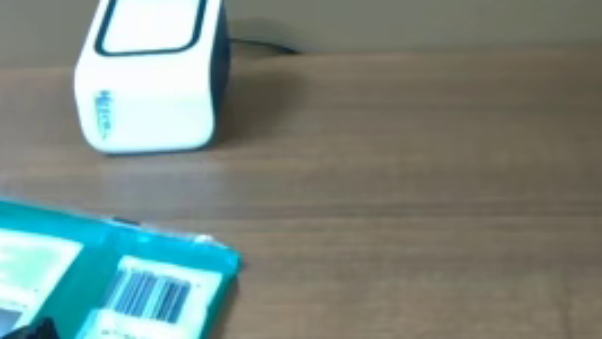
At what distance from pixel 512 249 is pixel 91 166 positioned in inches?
11.19

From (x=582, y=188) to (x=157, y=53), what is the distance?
0.287 metres

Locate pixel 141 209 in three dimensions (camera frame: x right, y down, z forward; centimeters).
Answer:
(-9.3, 2.2, 46.4)

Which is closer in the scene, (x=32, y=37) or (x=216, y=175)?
(x=216, y=175)

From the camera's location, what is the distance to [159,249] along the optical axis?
1.282 feet

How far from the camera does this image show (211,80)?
505 mm

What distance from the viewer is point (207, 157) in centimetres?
50.7

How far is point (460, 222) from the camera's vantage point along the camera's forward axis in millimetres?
410

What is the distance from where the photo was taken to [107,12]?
0.537 metres

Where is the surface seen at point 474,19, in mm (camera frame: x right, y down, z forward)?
(146, -126, 597)

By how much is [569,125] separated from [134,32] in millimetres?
304

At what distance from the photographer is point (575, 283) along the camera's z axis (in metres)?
0.355

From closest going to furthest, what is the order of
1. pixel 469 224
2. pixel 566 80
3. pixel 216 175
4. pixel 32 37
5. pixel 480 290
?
pixel 480 290 < pixel 469 224 < pixel 216 175 < pixel 566 80 < pixel 32 37

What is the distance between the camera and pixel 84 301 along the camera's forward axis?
356 mm

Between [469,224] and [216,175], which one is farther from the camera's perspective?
[216,175]

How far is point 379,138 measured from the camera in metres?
0.500

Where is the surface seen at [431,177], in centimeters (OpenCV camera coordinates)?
(8.2, 0.5, 45.1)

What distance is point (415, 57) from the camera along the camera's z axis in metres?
0.605

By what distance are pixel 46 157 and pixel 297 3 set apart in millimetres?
226

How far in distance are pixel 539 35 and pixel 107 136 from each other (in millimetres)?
351

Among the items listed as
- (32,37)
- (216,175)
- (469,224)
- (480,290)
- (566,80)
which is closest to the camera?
(480,290)

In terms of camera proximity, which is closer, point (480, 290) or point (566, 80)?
point (480, 290)

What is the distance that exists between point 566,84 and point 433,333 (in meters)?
0.272
